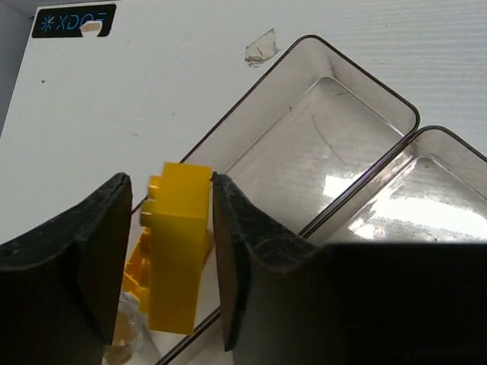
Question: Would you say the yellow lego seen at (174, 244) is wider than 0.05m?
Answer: no

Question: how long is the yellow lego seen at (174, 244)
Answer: 0.069m

